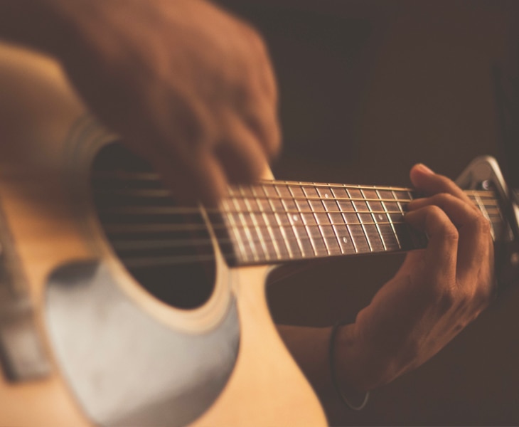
A grasp on the guitar neck requires a jaw opening of about 4.7 cm.
When sizing up the dark bracelet at (335,376) and the guitar soundhole, the larger one is the guitar soundhole.
Of the guitar neck and the guitar soundhole, the one with the larger depth is the guitar neck.
The dark bracelet at (335,376) has a depth from the camera of 59.4 cm.
